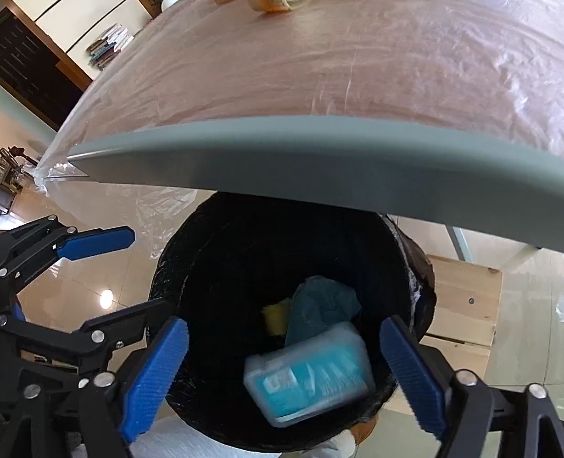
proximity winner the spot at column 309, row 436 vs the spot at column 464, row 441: The spot at column 464, row 441.
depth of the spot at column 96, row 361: 10.2 centimetres.
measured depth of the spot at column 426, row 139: 6.6 centimetres.
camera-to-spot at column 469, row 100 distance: 9.1 centimetres.
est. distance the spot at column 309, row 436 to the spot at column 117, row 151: 21.8 centimetres.
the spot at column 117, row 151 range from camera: 12.9 centimetres.
